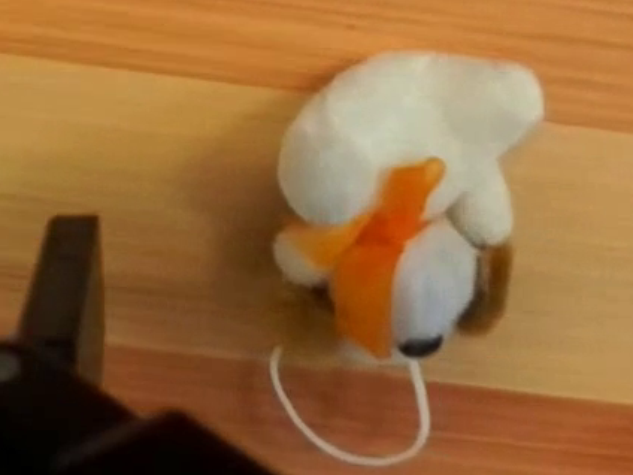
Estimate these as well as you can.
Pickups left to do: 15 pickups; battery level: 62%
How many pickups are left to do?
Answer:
15 pickups
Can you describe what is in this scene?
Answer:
A white plush animal with brown ears, a dark nose and an orange scarf-like piece lies on a wooden surface with lighter and redder bands. A white string curves out near its head. Part of a dark gripper shows at the lower left.
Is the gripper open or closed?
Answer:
Can't tell, only part of it shows
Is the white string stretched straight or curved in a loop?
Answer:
Curved in a loop
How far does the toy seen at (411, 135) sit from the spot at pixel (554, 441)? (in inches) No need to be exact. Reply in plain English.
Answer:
Estimated: 4 inches.
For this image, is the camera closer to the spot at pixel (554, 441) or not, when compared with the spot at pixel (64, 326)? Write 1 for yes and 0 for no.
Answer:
0
